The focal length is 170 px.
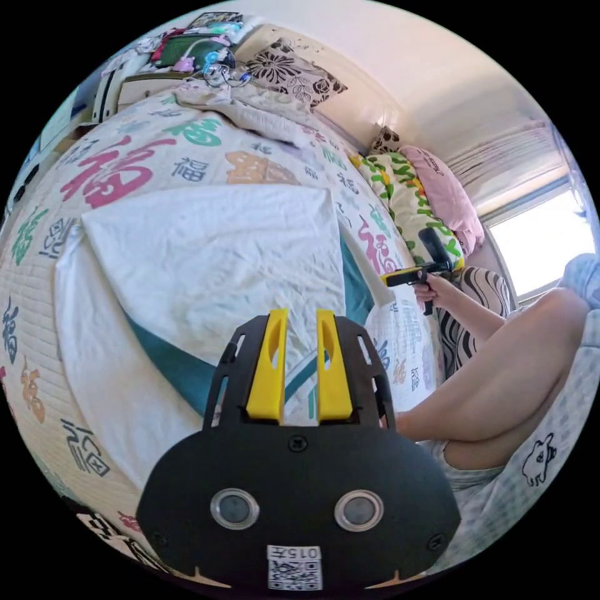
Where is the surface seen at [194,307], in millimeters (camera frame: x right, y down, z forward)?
(-106, 2, 152)

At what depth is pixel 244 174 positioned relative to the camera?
0.253 m

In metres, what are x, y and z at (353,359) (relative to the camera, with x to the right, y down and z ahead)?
(0.025, 0.027, 0.082)

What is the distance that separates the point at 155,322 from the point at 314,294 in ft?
0.640

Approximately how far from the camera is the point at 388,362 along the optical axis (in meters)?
0.341

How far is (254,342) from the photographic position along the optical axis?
0.091m

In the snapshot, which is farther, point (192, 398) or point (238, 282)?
point (238, 282)

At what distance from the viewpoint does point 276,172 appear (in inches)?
12.00

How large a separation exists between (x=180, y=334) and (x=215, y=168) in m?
0.273

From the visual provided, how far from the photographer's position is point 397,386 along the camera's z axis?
34.2 cm

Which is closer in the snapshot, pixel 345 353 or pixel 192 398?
pixel 345 353

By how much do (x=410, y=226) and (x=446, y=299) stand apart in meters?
0.585

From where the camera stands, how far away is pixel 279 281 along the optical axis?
219 millimetres

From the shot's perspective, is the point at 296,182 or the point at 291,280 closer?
the point at 291,280

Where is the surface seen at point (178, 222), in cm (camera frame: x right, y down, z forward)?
(-14.9, -9.9, 16.4)

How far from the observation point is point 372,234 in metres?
0.460

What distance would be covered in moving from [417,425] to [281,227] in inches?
15.57

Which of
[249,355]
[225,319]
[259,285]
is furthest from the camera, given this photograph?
[259,285]

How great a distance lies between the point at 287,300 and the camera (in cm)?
21.8

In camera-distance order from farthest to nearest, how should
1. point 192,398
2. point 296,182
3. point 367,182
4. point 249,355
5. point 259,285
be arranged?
point 367,182, point 296,182, point 259,285, point 192,398, point 249,355

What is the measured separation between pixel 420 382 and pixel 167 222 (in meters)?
0.648

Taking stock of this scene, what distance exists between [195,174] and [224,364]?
288 mm

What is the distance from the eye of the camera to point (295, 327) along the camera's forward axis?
214 millimetres
